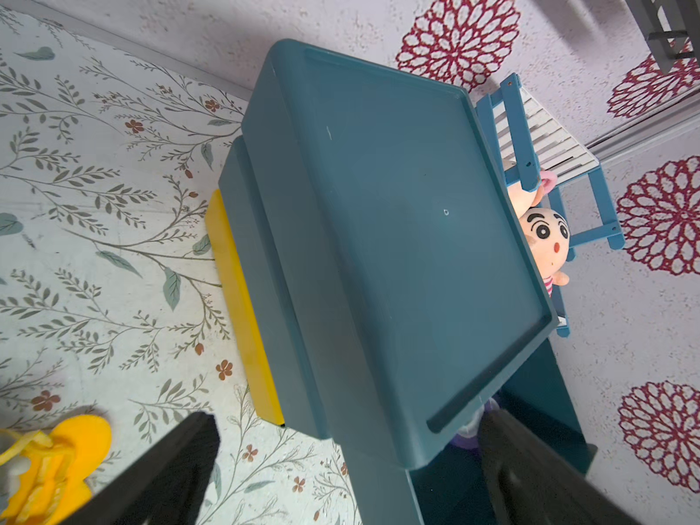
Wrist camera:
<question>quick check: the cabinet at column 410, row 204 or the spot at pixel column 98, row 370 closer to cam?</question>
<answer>The cabinet at column 410, row 204 is closer to the camera.</answer>
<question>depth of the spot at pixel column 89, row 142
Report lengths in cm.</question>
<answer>I'd estimate 28.5 centimetres.</answer>
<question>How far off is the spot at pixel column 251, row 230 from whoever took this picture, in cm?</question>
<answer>Its depth is about 21.5 centimetres.</answer>
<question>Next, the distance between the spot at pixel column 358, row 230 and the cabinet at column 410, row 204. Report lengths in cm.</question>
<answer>Around 4.7 centimetres.</answer>
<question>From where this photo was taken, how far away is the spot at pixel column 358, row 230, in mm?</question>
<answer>147 millimetres.</answer>
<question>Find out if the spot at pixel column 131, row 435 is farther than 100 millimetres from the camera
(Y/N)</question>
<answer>Y</answer>
